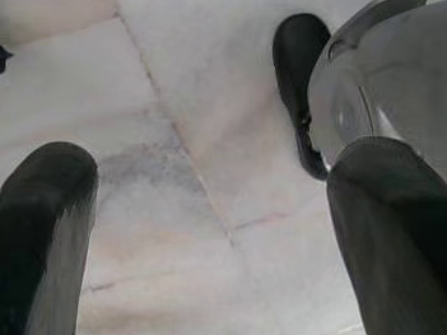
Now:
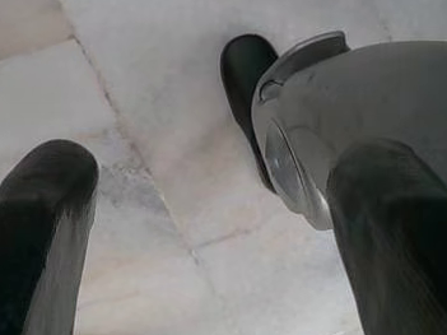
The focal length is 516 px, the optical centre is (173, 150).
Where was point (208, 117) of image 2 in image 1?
[249, 100]
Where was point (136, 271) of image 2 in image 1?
[172, 250]
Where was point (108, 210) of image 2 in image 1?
[147, 189]
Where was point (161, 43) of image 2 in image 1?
[205, 24]
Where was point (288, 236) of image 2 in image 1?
[325, 221]
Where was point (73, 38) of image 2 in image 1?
[117, 17]
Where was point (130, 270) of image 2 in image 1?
[165, 249]
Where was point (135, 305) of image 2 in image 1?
[169, 283]
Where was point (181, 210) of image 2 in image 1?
[218, 192]
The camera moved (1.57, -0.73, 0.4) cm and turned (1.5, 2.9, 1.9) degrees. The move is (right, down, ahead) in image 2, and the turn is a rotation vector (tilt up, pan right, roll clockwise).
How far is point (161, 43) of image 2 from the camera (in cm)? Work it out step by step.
Same point in image 1: (205, 24)
Lens distortion: small
Without the rotation = (205, 24) rotated by (-1.5, -2.9, -1.9) degrees = (175, 38)
Parallax in x = 175 − 161 = 14 px
Pixels from centre = 175 − 173 = 2 px
Depth = (focal length × move right − pixels from centre × move ahead) ÷ parallax = (516 × 1.57 − 2 × 0.4) ÷ 14 = (810.12 − 0.8) ÷ 14 = 809.32 ÷ 14 = 57.8 cm
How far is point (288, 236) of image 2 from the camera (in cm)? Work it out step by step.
Same point in image 1: (325, 221)
Lens distortion: small
Without the rotation = (325, 221) rotated by (-1.5, -2.9, -1.9) degrees = (300, 229)
Parallax in x = 300 − 288 = 12 px
Pixels from centre = 300 − 173 = 127 px
Depth = (focal length × move right − pixels from centre × move ahead) ÷ parallax = (516 × 1.57 − 127 × 0.4) ÷ 12 = (810.12 − 50.8) ÷ 12 = 759.32 ÷ 12 = 63.3 cm
